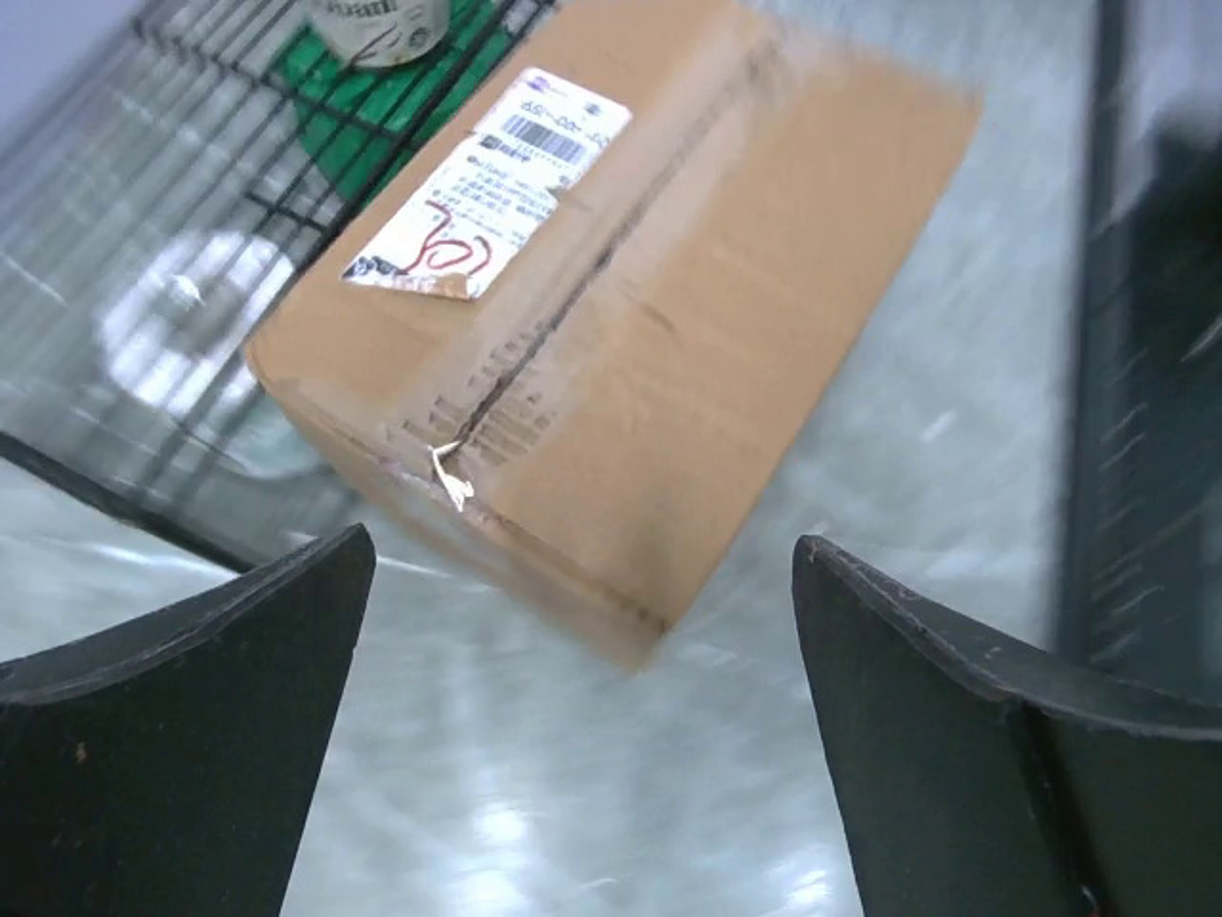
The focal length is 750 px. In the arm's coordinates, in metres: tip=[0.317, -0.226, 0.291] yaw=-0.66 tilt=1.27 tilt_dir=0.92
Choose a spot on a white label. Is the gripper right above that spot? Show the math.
White label: pixel (455, 234)
Where the gripper would land: (600, 635)
Error right in the picture ≈ -0.059 m
Error up in the picture ≈ 0.149 m
Picture right, in the arm's axes = (cos(yaw), sin(yaw)) = (cos(-0.66), sin(-0.66)) = (0.790, -0.613)
Picture up, in the arm's axes = (-sin(yaw), cos(yaw)) = (0.613, 0.790)
Move = error right × picture right + error up × picture up = -0.059 × (0.790, -0.613) + 0.149 × (0.613, 0.790) = (0.045, 0.154) m
New position = tip + move = (0.317, -0.226) + (0.045, 0.154) = (0.362, -0.072) m
Length of the move = √(0.045² + 0.154²) = 0.160 m
Lined up (within 0.02 m)? 0.160 ≥ 0.02, so no
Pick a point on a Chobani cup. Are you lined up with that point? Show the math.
Chobani cup: pixel (384, 33)
Where the gripper would land: (600, 635)
Error right in the picture ≈ -0.107 m
Error up in the picture ≈ 0.279 m
Picture right, in the arm's axes = (cos(yaw), sin(yaw)) = (cos(-0.66), sin(-0.66)) = (0.790, -0.613)
Picture up, in the arm's axes = (-sin(yaw), cos(yaw)) = (0.613, 0.790)
Move = error right × picture right + error up × picture up = -0.107 × (0.790, -0.613) + 0.279 × (0.613, 0.790) = (0.086, 0.286) m
New position = tip + move = (0.317, -0.226) + (0.086, 0.286) = (0.403, 0.060) m
Length of the move = √(0.086² + 0.286²) = 0.299 m
Lined up (within 0.02 m)? 0.299 ≥ 0.02, so no
